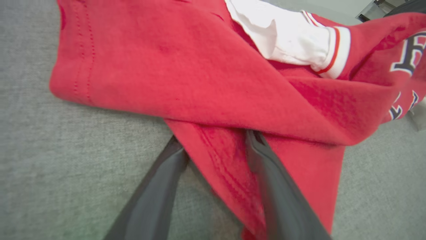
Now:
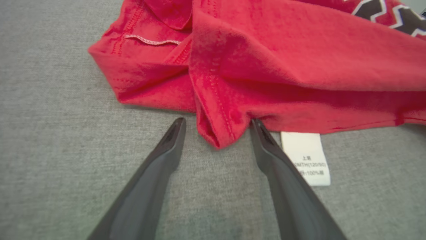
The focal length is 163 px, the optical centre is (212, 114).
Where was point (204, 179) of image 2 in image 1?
[112, 184]
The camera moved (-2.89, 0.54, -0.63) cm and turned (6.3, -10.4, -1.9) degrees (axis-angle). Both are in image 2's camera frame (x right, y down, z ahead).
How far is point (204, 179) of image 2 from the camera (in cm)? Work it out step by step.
Match in image 1: (112, 184)
Lens distortion: small
Without the rotation = (112, 184) rotated by (-6.3, 10.4, 1.9) degrees = (143, 196)
Shift in x = 143 - 204 = -61 px
Pixels from centre = 143 - 212 = -69 px
Depth = (focal length * move right - pixels from centre * move ahead) / shift = (163 * (-2.89) - (-69) * (-0.63)) / (-61) = (-471.07 - 43.47) / (-61) = -514.54 / (-61) = 8.4 cm
